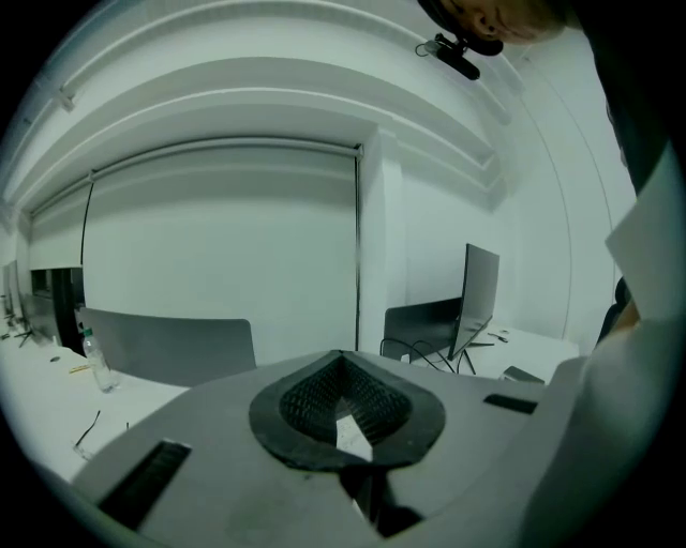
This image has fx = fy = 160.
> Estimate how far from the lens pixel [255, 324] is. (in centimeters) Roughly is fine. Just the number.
65
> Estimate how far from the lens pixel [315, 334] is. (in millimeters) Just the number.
734
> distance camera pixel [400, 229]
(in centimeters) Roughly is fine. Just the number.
60
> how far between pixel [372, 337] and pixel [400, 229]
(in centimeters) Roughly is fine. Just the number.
47
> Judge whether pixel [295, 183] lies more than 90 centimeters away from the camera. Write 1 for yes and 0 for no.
0
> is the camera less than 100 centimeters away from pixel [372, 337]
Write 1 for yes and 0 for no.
1
